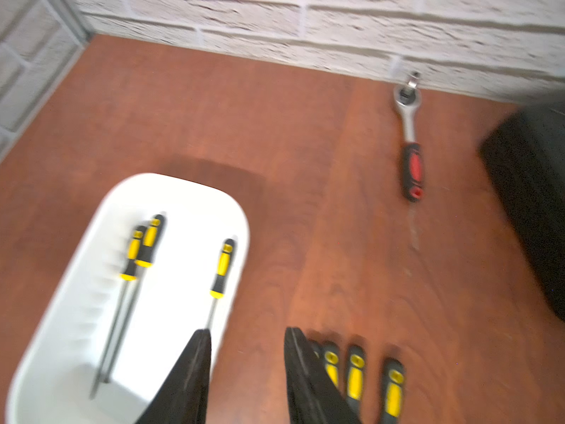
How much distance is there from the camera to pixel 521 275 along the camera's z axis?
26.9 centimetres

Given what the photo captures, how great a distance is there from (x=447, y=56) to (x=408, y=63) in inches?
1.61

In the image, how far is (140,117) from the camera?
357 mm

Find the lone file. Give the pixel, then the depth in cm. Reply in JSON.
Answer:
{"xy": [219, 281], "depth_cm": 25.3}

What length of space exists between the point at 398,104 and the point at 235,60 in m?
0.256

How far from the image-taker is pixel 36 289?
0.265 metres

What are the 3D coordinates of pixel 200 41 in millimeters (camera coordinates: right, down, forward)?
(-148, -283, 406)

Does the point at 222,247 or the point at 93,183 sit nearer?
the point at 222,247

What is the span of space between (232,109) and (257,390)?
34.0 centimetres

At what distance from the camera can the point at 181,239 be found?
0.919 ft

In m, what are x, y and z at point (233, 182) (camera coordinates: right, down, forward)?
(-0.067, -0.037, 0.312)

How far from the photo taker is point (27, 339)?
0.246 meters

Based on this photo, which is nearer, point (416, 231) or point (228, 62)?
point (416, 231)

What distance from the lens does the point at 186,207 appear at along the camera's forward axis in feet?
0.936

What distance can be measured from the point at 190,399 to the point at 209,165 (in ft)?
0.962

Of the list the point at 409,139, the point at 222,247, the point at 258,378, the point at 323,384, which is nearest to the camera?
the point at 323,384

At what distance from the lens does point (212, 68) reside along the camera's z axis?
384 millimetres

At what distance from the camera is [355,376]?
22.9 cm
